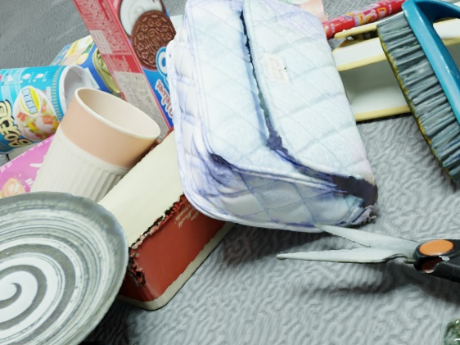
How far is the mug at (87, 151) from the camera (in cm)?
68.0
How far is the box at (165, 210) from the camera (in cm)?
60.7
